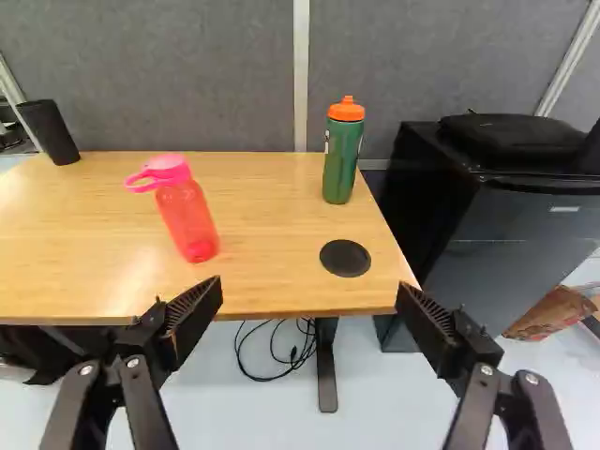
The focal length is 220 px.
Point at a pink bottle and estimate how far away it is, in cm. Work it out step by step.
Pixel: (187, 217)
Edge pixels: (146, 162), (219, 251)
Apparent size = √((219 - 146)² + (251 - 162)²) = 115 px
Actual size ≈ 17.3 cm
Distance from the camera = focal length × actual size / apparent size = 220 × 17.3 / 115 = 33.1 cm
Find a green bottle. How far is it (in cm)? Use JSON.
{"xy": [341, 160], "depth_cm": 47.2}
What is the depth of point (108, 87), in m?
0.65
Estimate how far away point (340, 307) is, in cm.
32.4
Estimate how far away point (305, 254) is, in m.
0.41
